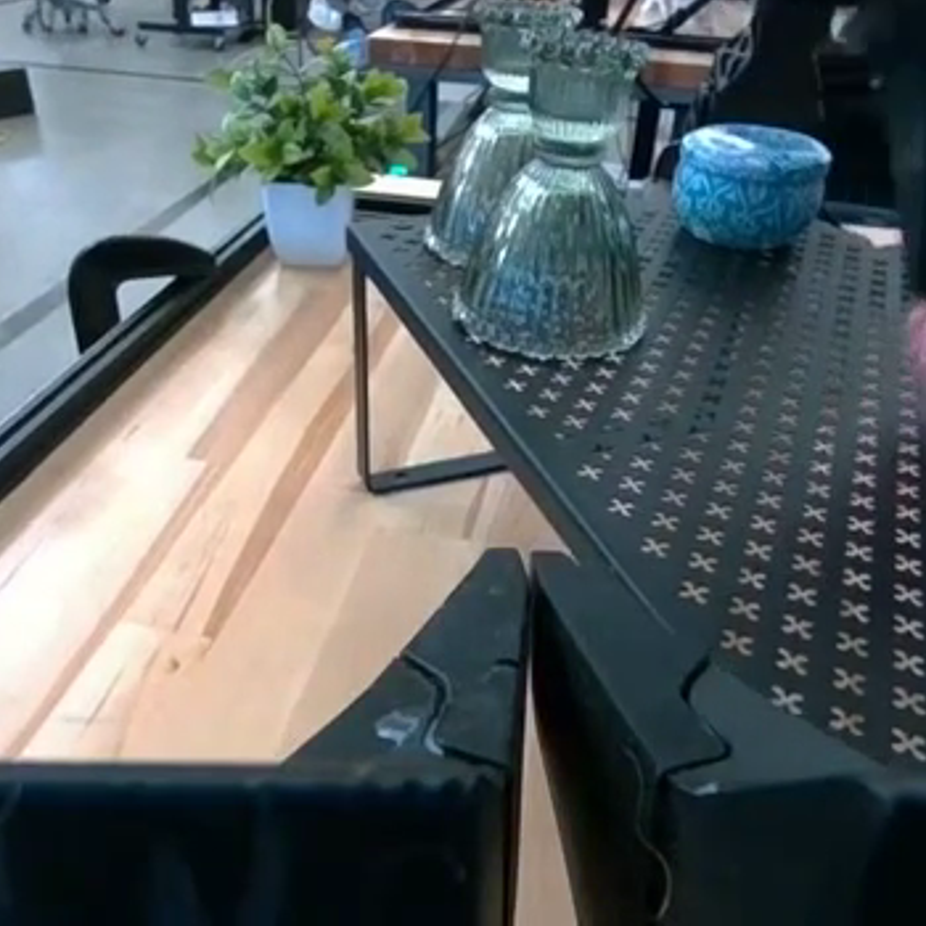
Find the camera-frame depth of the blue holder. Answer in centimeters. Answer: 35.0 cm.
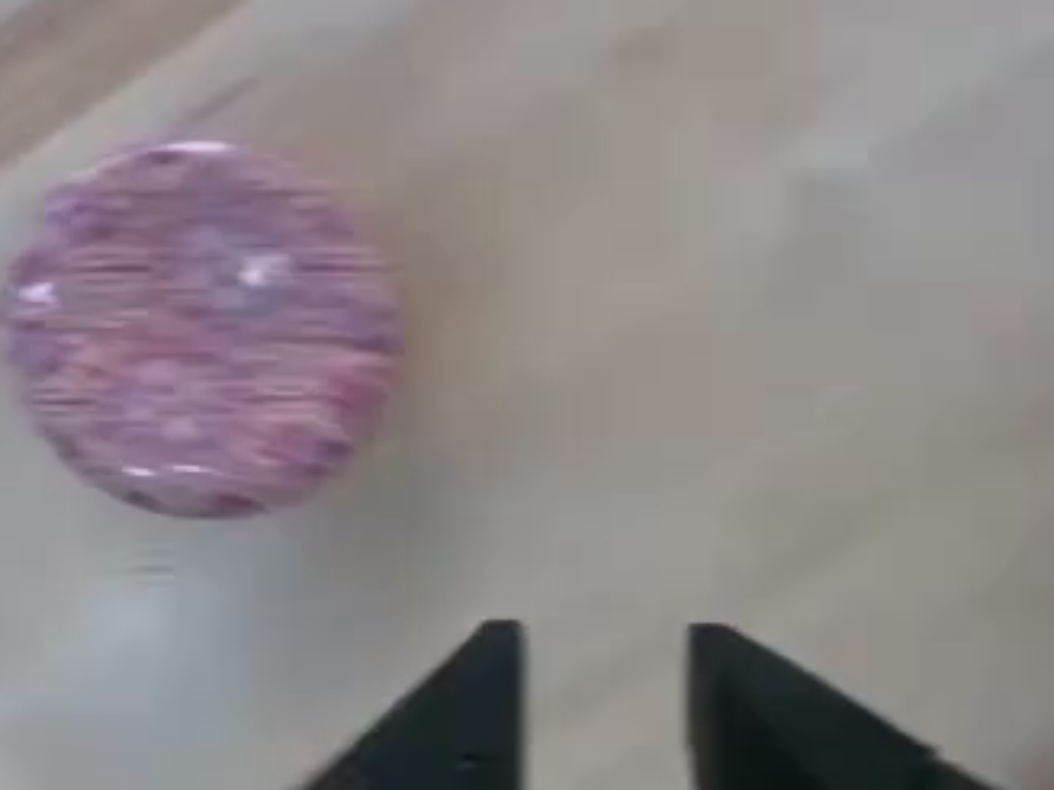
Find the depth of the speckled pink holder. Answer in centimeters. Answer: 17.1 cm.
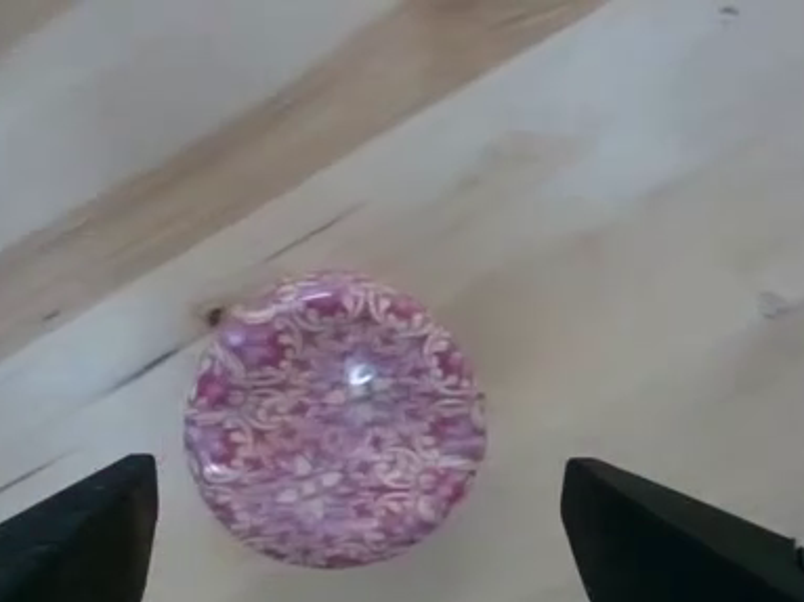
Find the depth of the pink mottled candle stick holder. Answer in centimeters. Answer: 14.0 cm.
